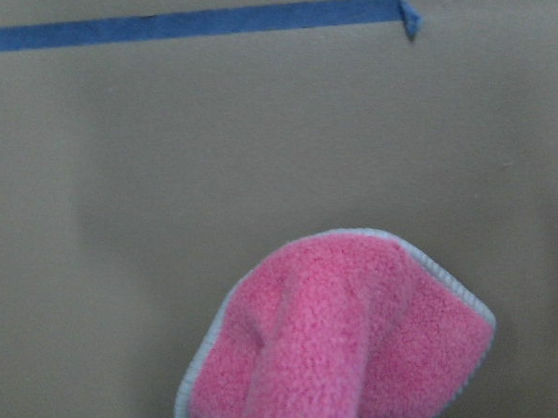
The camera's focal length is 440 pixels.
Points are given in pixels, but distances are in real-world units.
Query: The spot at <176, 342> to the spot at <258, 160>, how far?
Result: Measured point to point, the spot at <176, 342> and the spot at <258, 160> are 8.9cm apart.
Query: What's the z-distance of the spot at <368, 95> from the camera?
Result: The spot at <368, 95> lies at roughly 17.5cm from the camera.
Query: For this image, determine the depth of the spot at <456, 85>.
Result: Along the camera's viewing axis, the spot at <456, 85> is 17.3cm out.
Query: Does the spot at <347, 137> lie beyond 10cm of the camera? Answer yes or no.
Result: Yes
